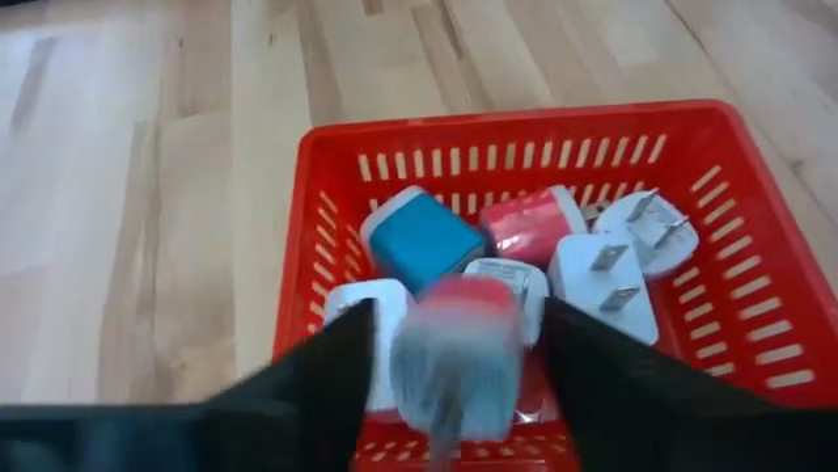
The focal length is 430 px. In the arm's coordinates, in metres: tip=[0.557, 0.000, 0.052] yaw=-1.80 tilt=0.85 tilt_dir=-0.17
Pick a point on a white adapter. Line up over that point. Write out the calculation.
White adapter: pixel (595, 264)
Going straight down, the gripper lands at: (461, 367)
Gap right in the picture ~ 0.041 m
Gap up in the picture ~ 0.019 m
Picture right, in the arm's axes = (cos(yaw), sin(yaw)) = (cos(-1.80), sin(-1.80)) = (-0.227, -0.974)
Picture up, in the arm's axes = (-sin(yaw), cos(yaw)) = (0.974, -0.227)
Move = gap right * picture right + gap up * picture up = 0.041 * (-0.227, -0.974) + 0.019 * (0.974, -0.227) = (0.009, -0.044) m
New position = tip + move = (0.557, 0.000) + (0.009, -0.044) = (0.566, -0.044) m
Length of the move = sqrt(0.009**2 + (-0.044)**2) = 0.045 m
Lined up to begin with (within 0.02 m)? 0.045 >= 0.02, so no
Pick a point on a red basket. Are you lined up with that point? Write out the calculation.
Red basket: pixel (746, 312)
Going straight down, the gripper lands at: (461, 367)
Gap right in the picture ~ 0.091 m
Gap up in the picture ~ 0.008 m
Picture right, in the arm's axes = (cos(yaw), sin(yaw)) = (cos(-1.80), sin(-1.80)) = (-0.227, -0.974)
Picture up, in the arm's axes = (-sin(yaw), cos(yaw)) = (0.974, -0.227)
Move = gap right * picture right + gap up * picture up = 0.091 * (-0.227, -0.974) + 0.008 * (0.974, -0.227) = (-0.013, -0.090) m
New position = tip + move = (0.557, 0.000) + (-0.013, -0.090) = (0.544, -0.090) m
Length of the move = sqrt((-0.013)**2 + (-0.090)**2) = 0.091 m
Lined up (within 0.02 m)? 0.091 >= 0.02, so no
